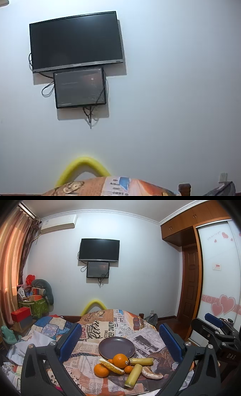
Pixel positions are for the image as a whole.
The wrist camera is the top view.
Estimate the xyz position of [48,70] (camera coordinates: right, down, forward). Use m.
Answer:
(-0.557, -0.225, 1.682)

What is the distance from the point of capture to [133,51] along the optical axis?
177.8 cm

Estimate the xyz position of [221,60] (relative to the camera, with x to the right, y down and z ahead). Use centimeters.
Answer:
(91.4, -36.0, 181.5)

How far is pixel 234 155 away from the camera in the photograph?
179.6cm

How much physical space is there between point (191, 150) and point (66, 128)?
3.498 ft

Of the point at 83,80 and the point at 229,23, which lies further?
the point at 229,23

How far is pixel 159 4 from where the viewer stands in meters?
1.811

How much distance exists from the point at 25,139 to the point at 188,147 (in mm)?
1389

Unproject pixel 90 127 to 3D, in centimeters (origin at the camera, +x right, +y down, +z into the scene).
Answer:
(-23.9, 23.5, 173.5)

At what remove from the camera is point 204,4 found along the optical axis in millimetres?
1835

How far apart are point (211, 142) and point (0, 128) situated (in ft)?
6.058

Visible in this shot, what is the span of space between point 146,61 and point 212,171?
1.098m

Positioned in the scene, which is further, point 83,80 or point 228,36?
point 228,36

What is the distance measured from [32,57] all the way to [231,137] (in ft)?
6.031

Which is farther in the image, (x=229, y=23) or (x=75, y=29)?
(x=229, y=23)

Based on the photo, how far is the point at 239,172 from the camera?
5.897ft

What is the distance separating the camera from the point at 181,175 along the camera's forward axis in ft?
5.774

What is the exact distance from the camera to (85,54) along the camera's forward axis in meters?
1.685

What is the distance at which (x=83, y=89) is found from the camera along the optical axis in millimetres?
1669

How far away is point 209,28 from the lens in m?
1.824

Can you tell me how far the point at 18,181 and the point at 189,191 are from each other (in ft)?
4.674
